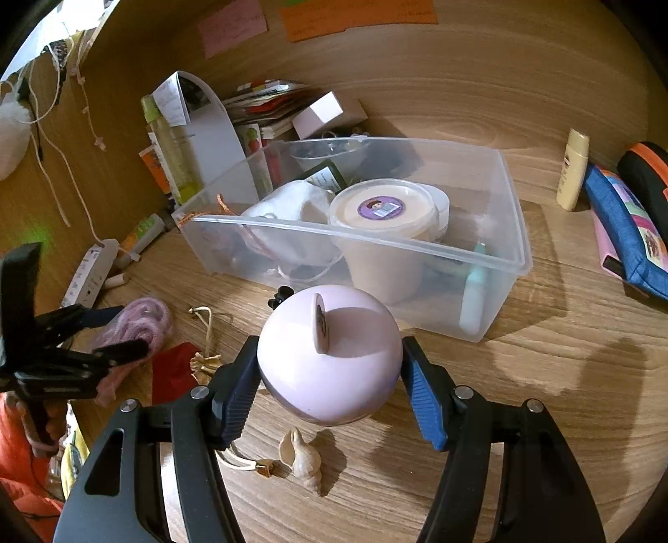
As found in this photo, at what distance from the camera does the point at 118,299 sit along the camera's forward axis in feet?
0.86

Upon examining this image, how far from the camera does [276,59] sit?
28.1cm

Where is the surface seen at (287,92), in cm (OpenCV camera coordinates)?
(-5.2, -22.6, 25.4)

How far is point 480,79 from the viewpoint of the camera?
0.20 m

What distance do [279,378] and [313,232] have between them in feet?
0.25

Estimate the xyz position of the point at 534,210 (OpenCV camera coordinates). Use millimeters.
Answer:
(237, -78, 222)

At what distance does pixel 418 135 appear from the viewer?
29.6 centimetres

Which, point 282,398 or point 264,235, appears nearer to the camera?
point 282,398

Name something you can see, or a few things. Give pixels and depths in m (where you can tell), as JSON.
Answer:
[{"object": "clear bin", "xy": [501, 259]}, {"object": "lilac ball", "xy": [330, 355], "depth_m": 0.088}]

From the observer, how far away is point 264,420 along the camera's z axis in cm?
13.8

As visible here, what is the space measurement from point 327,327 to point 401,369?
3.9 cm

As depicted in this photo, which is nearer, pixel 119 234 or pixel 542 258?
pixel 542 258

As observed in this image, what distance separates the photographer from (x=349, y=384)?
85 millimetres

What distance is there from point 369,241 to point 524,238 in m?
0.08

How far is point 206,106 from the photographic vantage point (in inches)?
9.63

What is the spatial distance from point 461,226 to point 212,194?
244 mm

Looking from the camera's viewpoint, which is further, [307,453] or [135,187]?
[135,187]

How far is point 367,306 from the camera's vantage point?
0.10 metres
